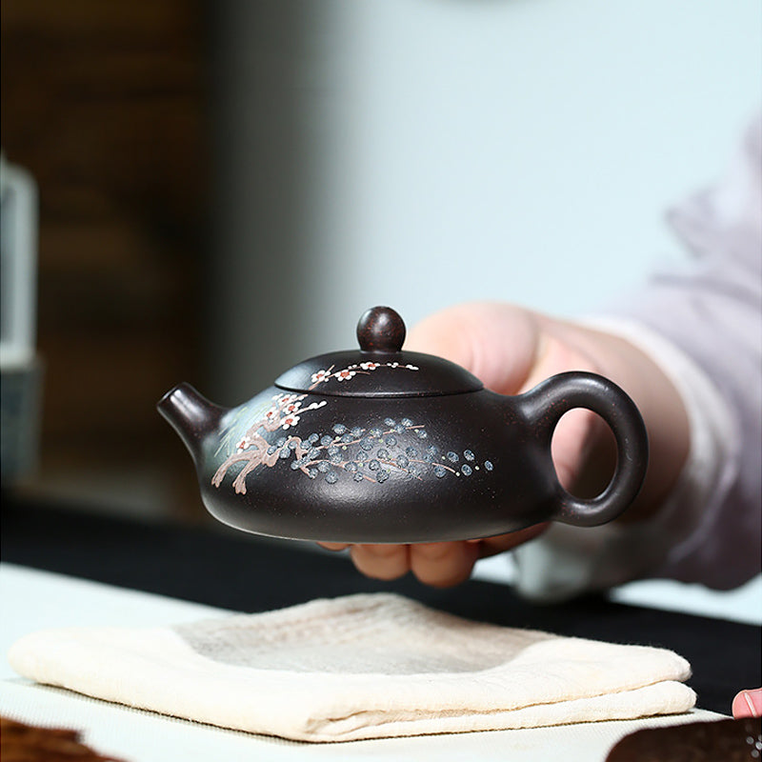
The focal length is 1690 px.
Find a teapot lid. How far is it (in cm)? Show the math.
Pixel: (378, 366)
Edge pixels: (283, 373), (481, 383)
Span in pixels = sqrt((481 - 283)**2 + (383 - 373)**2) = 198 px
Real span ~ 6.1 cm
Distance = focal length * real span / span in pixels = 1690 * 6.1 / 198 = 52.1 cm
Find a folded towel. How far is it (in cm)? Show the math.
Pixel: (361, 670)
Edge pixels: (9, 655), (690, 689)
Span in pixels = sqrt((690 - 9)**2 + (689 - 655)**2) = 682 px
Real span ~ 21.1 cm
Distance = focal length * real span / span in pixels = 1690 * 21.1 / 682 = 52.3 cm
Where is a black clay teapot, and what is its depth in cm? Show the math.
Pixel: (398, 448)
Edge pixels: (177, 432), (646, 451)
Span in pixels = sqrt((646 - 177)**2 + (451 - 432)**2) = 469 px
Real span ~ 14.1 cm
Distance = focal length * real span / span in pixels = 1690 * 14.1 / 469 = 50.8 cm
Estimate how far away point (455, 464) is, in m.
0.50
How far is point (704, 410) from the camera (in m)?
0.79
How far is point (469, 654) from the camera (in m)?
0.57
